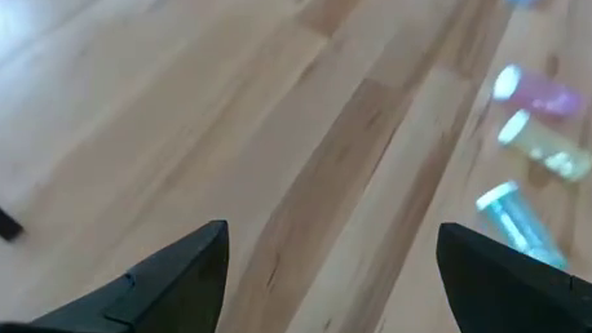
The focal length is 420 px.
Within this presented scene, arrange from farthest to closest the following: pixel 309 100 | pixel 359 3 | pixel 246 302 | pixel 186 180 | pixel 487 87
pixel 359 3 → pixel 487 87 → pixel 309 100 → pixel 186 180 → pixel 246 302

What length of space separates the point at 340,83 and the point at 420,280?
159mm

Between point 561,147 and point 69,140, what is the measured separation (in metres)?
0.344

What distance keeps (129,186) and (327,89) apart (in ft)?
0.518

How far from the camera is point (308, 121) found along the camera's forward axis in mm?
303

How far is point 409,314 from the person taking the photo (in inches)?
9.45

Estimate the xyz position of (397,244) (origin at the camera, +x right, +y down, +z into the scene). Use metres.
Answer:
(0.064, 0.049, 0.262)

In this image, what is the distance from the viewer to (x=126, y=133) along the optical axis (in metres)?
0.279

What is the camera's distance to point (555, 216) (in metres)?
0.287

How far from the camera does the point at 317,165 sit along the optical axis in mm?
284

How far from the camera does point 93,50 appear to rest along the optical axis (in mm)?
311

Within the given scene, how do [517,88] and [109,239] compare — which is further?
[517,88]

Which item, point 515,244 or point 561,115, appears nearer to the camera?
point 515,244

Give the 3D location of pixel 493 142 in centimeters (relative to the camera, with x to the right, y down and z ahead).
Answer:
(15.0, -1.8, 31.6)

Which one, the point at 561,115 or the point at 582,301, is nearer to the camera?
the point at 582,301

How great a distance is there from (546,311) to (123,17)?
0.350 metres

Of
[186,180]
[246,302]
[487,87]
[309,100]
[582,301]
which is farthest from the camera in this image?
[487,87]

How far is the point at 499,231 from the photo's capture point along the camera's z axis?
0.276 meters

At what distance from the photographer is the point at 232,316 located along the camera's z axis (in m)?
0.227

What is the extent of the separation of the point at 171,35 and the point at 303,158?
0.148 m

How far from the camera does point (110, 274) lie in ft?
0.758

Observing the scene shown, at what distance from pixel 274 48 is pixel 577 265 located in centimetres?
26.7

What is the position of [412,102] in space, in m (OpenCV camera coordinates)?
(0.092, -0.050, 0.326)
